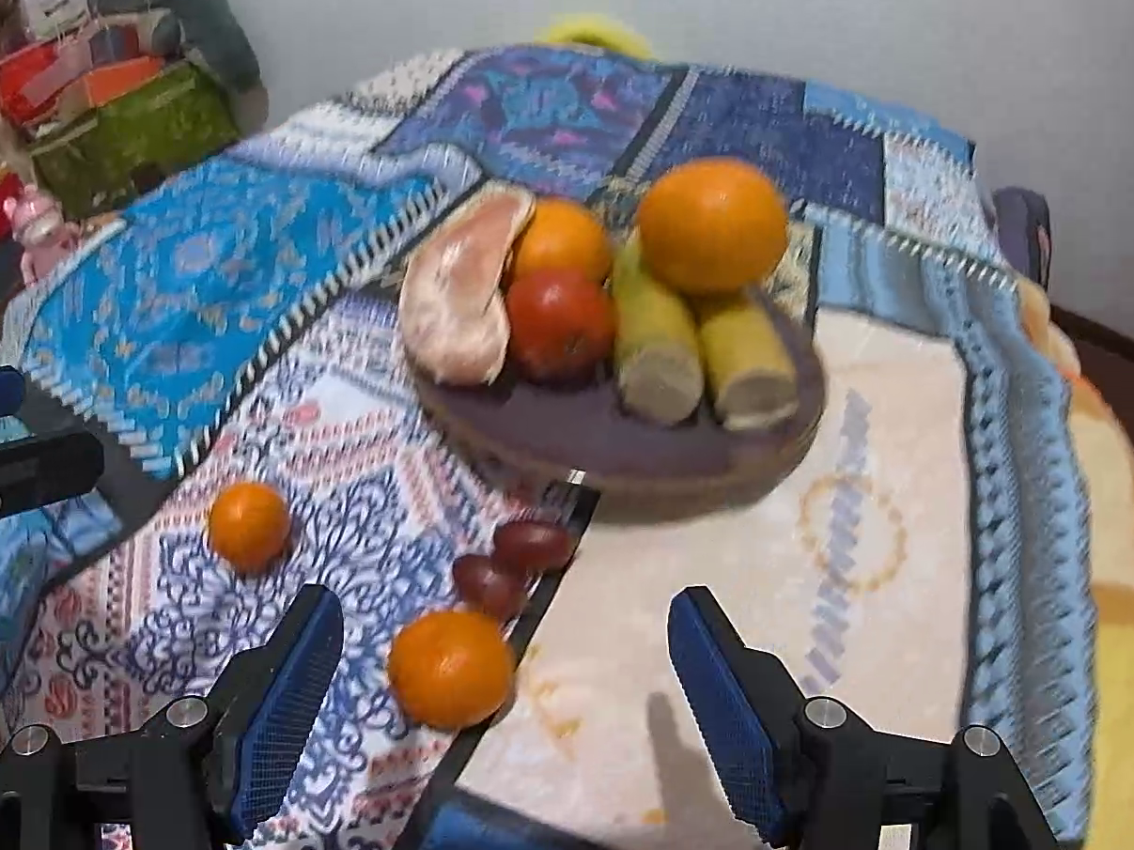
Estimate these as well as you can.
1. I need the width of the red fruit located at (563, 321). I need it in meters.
Around 0.043 meters across.
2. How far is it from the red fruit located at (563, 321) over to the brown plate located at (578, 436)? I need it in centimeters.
Around 4.6 centimeters, point to point.
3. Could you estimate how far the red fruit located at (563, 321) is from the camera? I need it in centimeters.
The depth is 22.5 centimeters.
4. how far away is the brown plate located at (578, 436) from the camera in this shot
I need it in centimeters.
Roughly 22.7 centimeters.
